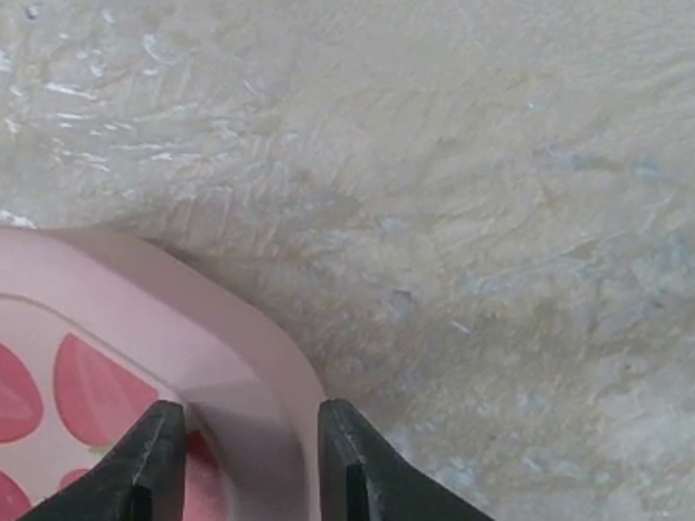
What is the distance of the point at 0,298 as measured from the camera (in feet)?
0.498

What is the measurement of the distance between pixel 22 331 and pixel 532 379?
0.109 m

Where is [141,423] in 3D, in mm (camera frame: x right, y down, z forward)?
(-32, 25, 127)

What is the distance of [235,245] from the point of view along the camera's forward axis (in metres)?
0.196

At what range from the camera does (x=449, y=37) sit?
0.185 m

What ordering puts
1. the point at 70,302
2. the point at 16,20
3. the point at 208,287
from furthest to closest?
the point at 16,20
the point at 208,287
the point at 70,302

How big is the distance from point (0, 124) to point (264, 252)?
7.5 cm

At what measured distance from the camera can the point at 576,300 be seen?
0.607 ft

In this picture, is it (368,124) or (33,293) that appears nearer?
(33,293)

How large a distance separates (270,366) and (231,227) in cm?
5.1

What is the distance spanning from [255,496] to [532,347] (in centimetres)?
7.3

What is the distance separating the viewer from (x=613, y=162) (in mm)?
182

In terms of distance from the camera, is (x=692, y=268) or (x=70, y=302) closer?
(x=70, y=302)

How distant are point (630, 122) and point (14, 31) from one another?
0.144 metres

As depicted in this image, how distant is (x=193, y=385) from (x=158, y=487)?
4.6 centimetres

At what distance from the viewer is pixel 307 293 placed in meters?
0.194

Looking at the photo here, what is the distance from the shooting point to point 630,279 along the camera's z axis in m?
0.183

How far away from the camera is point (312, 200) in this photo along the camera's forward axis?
7.57 inches

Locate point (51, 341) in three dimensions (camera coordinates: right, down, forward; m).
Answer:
(-0.055, 0.015, 0.151)

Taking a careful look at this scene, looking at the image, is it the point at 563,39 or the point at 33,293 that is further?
the point at 563,39

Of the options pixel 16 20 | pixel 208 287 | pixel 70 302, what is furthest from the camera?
pixel 16 20

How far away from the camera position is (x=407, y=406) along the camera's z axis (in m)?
0.193

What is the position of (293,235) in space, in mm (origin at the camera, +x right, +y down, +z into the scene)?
(-13, -6, 194)
